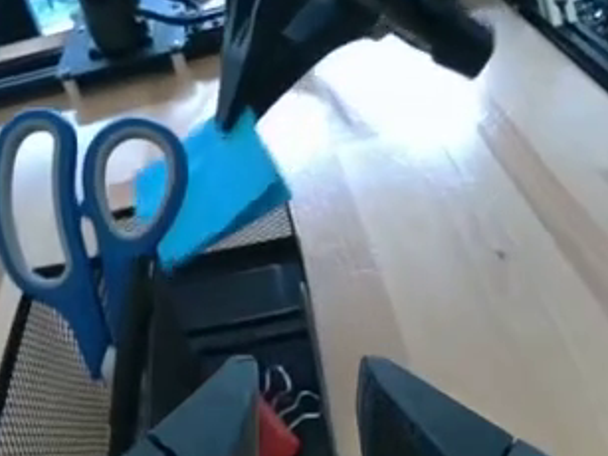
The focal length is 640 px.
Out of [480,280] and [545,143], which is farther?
[545,143]

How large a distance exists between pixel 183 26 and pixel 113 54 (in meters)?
0.073

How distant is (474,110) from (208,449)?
1.464ft

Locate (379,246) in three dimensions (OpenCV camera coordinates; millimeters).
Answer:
(43, 12, 381)

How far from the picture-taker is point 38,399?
323 millimetres

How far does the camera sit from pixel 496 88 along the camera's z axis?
50.3 cm

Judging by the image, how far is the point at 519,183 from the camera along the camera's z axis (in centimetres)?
40.8

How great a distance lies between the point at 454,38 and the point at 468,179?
12.7cm

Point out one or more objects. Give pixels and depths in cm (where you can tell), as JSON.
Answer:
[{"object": "blue-handled scissors", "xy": [88, 213]}, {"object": "small red eraser", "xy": [276, 441], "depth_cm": 25.2}]

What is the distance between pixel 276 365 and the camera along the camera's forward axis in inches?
12.32

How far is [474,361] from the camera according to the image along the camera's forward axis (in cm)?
30.7

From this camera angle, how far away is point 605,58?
0.500m

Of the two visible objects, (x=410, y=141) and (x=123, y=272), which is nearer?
(x=123, y=272)

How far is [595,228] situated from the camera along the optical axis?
0.365 metres

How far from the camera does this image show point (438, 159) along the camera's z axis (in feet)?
1.443

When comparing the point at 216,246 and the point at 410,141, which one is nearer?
the point at 216,246

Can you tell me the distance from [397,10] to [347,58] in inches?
11.18

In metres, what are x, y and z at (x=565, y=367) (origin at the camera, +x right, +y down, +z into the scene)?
(0.118, 0.064, 0.299)
